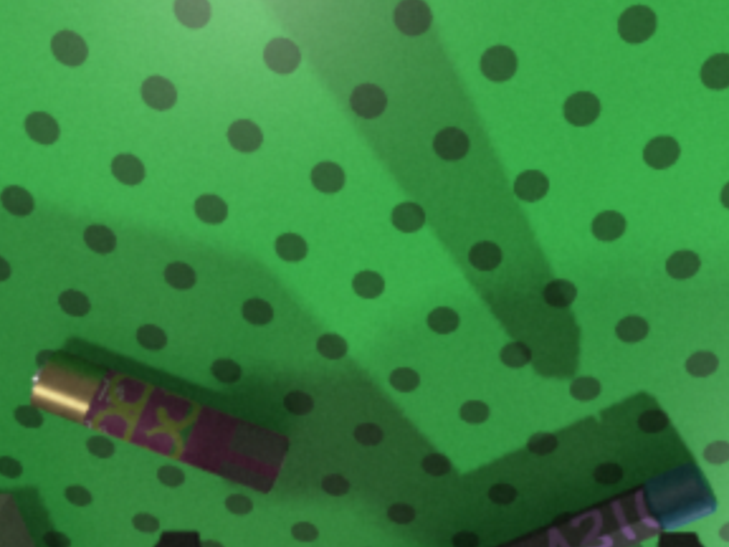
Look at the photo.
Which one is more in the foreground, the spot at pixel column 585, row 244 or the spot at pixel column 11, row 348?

The spot at pixel column 585, row 244.

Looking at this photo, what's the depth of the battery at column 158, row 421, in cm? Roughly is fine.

15 cm.

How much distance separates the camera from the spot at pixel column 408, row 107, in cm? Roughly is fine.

12 cm.

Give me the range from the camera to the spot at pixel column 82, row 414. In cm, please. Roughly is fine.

14 cm.

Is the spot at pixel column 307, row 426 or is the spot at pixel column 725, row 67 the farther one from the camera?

The spot at pixel column 307, row 426.

